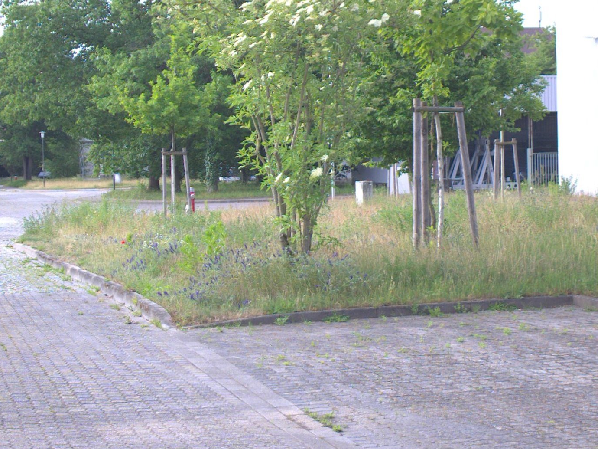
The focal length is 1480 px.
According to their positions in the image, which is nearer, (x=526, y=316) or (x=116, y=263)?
(x=526, y=316)

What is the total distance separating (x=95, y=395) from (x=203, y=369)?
1.52 metres

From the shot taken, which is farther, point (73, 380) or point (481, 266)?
point (481, 266)

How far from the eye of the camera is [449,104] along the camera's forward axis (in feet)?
58.9

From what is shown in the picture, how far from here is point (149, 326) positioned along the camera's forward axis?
50.2 feet

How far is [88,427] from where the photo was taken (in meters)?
9.64

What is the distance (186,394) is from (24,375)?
1730 millimetres

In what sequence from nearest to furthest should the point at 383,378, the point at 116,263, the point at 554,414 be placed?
the point at 554,414 → the point at 383,378 → the point at 116,263

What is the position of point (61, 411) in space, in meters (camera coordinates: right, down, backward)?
(-1.66, 1.29, -10.32)

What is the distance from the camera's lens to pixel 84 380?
463 inches

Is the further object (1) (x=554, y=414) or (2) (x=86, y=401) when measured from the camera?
(2) (x=86, y=401)

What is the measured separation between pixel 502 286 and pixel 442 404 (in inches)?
228

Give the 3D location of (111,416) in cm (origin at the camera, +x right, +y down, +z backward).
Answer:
(-128, 130, -1008)

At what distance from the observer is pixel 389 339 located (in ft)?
45.1

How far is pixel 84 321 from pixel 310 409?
603cm

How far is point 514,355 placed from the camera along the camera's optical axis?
40.8ft

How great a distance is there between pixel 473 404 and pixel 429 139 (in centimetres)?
775

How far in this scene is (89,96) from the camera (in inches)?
3057

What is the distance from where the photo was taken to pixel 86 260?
985 inches

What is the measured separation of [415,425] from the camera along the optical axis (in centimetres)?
957

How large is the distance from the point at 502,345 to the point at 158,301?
477cm

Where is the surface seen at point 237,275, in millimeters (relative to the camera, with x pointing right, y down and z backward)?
(-657, 540, -15805)

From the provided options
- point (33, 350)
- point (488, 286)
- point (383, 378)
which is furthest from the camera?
point (488, 286)
